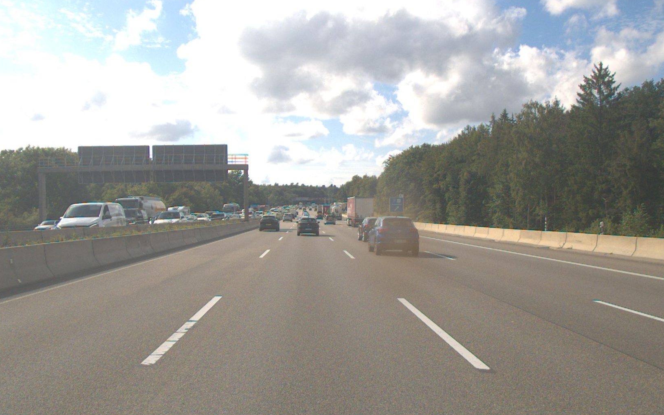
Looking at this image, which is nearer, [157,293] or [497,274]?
[157,293]

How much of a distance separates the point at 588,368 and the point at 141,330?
18.1ft

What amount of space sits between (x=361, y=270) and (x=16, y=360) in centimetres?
1275

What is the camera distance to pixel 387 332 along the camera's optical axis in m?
8.89

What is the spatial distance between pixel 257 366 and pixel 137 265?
14234mm

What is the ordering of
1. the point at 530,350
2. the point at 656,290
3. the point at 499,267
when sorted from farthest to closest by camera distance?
the point at 499,267
the point at 656,290
the point at 530,350

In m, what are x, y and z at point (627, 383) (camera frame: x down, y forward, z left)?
(1.58, 6.23, -2.79)

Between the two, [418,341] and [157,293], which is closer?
[418,341]

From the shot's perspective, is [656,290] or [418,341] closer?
[418,341]

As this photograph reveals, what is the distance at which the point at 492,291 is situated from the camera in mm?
13664

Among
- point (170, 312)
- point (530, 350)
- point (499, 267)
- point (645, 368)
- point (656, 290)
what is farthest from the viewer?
point (499, 267)

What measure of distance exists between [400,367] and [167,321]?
4.20 meters

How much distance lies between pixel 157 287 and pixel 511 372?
9.17 m

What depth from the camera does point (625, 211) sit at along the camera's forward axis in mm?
80424

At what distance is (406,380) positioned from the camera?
6141 mm

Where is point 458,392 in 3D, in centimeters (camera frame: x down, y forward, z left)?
(155, 579, -111)

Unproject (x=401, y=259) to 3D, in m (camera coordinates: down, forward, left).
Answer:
(1.80, 23.90, -2.50)

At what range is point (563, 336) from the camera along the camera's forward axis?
863 cm

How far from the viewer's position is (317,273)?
1808 centimetres

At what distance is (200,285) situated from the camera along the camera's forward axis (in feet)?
47.9

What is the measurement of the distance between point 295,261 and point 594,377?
16498 millimetres

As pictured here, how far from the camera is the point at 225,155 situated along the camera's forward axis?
260ft

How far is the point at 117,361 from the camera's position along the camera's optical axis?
687cm
